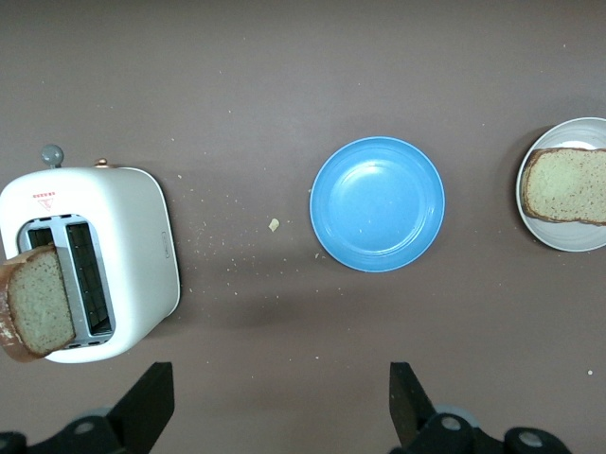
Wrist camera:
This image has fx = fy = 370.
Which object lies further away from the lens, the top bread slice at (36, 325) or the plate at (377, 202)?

plate

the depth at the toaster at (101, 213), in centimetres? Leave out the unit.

39.4

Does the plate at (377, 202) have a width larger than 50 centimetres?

nope

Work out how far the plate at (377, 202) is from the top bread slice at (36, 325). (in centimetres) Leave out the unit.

44.0

